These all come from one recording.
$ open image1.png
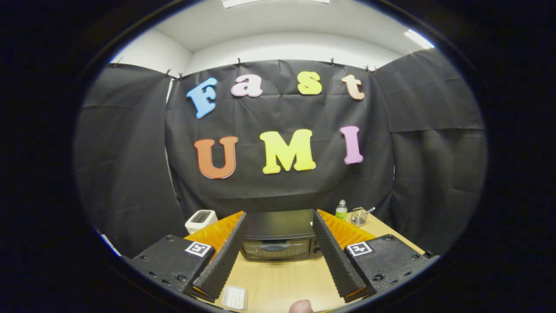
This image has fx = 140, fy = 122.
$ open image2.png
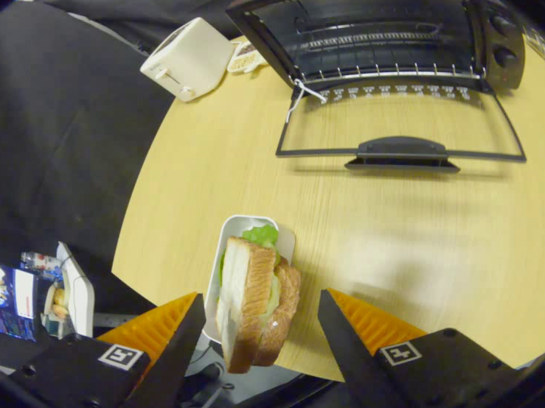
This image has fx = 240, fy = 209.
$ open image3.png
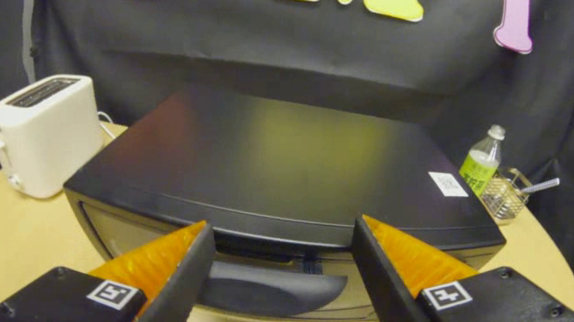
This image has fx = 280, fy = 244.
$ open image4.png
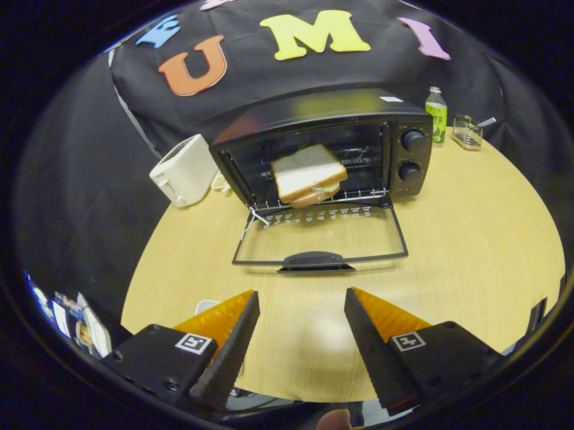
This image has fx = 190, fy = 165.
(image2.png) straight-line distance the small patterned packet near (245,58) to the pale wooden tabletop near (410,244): 475 mm
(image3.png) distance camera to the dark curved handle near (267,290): 121 mm
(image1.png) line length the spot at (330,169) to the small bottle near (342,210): 368 mm
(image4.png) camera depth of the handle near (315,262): 242 mm
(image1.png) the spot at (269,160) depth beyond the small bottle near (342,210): 286 mm
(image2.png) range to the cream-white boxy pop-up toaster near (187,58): 332 mm
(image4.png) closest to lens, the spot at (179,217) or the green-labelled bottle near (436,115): the green-labelled bottle near (436,115)
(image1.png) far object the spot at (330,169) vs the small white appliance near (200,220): the spot at (330,169)
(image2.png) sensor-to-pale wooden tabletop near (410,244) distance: 193 mm
